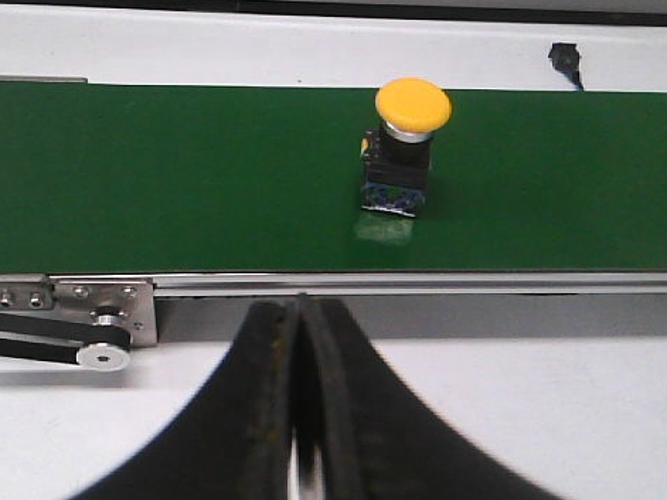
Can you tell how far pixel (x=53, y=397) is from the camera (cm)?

~38.2 centimetres

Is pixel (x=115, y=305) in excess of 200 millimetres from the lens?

Yes

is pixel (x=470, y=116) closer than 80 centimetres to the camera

Yes

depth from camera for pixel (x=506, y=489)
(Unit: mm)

~69 millimetres

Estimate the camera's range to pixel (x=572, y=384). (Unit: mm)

~428 millimetres

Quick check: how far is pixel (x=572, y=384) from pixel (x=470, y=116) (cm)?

~17.4 centimetres

